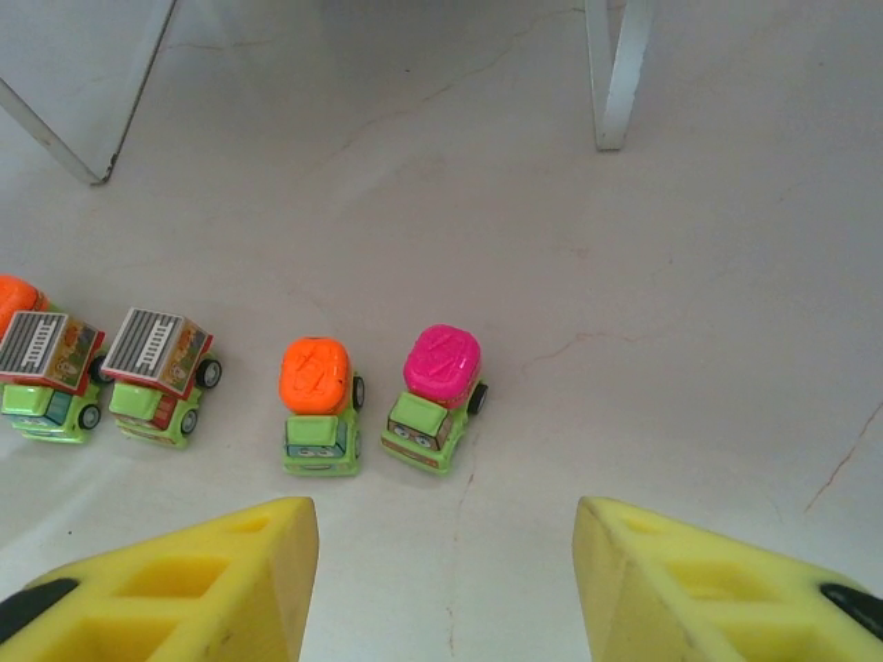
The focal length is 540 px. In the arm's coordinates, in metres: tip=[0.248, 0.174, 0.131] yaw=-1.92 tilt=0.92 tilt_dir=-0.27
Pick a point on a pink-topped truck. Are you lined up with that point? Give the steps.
Pink-topped truck: at (446, 393)
Where the gripper would land if it went straight down: (479, 559)
Gap right in the image: about -0.009 m
Gap up in the image: about 0.053 m
Image right, in the arm's axes = (cos(yaw), sin(yaw)) = (cos(-1.92), sin(-1.92)) = (-0.342, -0.940)
Image up, in the arm's axes = (-sin(yaw), cos(yaw)) = (0.940, -0.342)
Move = gap right * image right + gap up * image up = -0.009 * (-0.342, -0.940) + 0.053 * (0.940, -0.342) = (0.053, -0.010) m
Goal = tip + move = (0.248, 0.174) + (0.053, -0.010) = (0.301, 0.164) m
Length of the move = sqrt(0.053^2 + (-0.010)^2) = 0.054 m
Lined up (within 0.02 m)? 0.054 >= 0.02, so no
